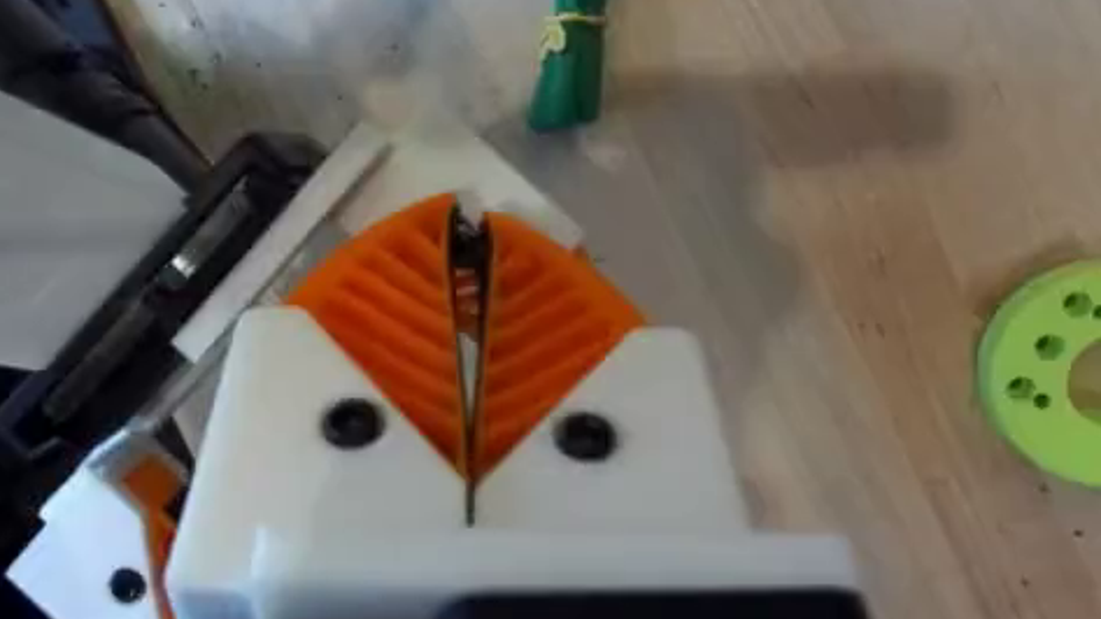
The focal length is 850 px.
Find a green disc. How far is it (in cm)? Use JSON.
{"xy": [1097, 308], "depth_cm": 32.8}
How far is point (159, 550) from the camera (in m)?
0.227
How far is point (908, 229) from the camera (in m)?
0.350
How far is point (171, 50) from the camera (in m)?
0.406
